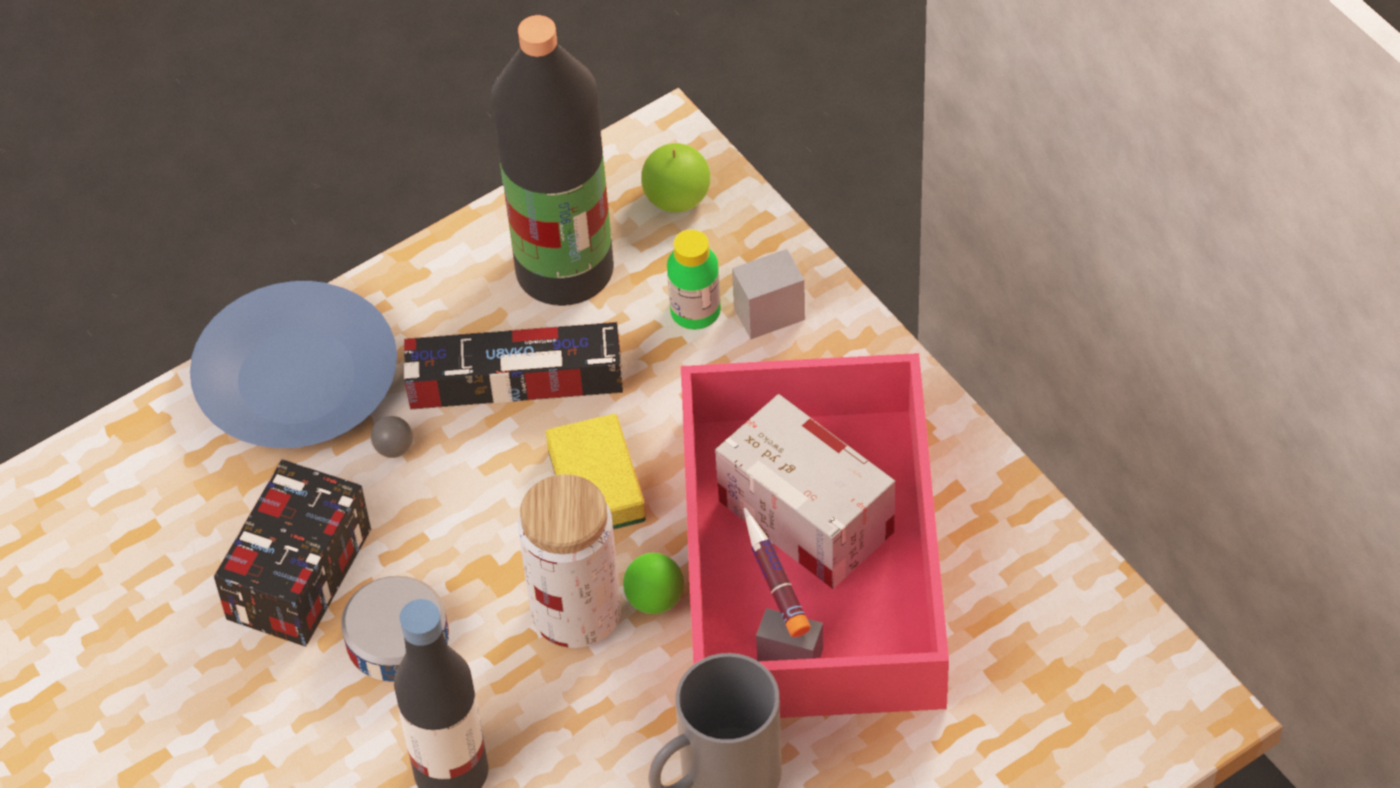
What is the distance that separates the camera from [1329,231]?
2.757 meters

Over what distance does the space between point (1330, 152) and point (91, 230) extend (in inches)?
67.46

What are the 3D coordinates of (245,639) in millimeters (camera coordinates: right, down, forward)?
(-373, 201, 2685)

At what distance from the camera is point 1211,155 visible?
2.863m

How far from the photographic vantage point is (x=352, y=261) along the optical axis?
12.575 feet

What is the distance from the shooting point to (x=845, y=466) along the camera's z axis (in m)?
2.665

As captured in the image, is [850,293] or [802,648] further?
[850,293]

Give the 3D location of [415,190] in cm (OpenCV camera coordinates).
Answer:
(-33.8, -24.2, 389.2)

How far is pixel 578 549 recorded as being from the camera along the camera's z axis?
2.551 m

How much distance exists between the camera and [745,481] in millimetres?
2678

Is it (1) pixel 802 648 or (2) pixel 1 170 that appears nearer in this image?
(1) pixel 802 648

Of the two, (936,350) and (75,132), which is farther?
(75,132)

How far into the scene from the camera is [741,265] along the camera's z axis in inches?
111.02

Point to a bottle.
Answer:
[438, 705]

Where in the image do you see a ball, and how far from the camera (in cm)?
(391, 436), 275.8 cm

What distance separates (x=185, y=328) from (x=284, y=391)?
99.0 centimetres

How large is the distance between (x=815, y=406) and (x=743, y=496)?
0.125m

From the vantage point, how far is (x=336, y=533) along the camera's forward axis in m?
2.666

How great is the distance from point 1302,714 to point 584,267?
3.065ft
